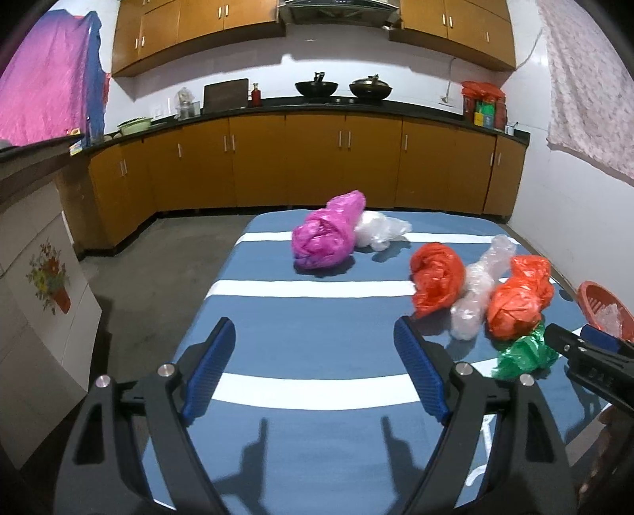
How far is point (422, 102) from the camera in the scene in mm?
1661

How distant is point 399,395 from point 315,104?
1559 mm

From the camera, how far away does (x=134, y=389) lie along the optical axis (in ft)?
0.19

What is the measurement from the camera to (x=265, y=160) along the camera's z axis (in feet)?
4.92

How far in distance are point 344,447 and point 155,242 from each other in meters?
1.76

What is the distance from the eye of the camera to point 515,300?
7.07 inches

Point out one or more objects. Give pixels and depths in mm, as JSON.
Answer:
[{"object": "orange bags", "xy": [519, 301], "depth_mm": 175}, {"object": "pink bag", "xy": [325, 238], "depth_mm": 296}]

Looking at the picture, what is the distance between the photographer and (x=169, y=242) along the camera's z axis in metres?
1.45

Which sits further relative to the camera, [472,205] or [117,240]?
[472,205]

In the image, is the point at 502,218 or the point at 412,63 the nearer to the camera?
the point at 412,63

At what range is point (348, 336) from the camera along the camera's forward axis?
22.5cm

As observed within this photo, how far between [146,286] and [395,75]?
7.786ft

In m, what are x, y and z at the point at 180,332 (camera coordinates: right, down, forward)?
(-0.550, 0.297, 0.845)

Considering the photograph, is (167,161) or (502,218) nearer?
(167,161)

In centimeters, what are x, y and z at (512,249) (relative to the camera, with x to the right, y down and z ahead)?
(24.6, -1.2, 23.3)

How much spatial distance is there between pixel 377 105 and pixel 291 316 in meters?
1.81

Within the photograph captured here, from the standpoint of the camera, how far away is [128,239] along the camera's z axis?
57.36 inches

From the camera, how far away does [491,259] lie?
0.796 feet
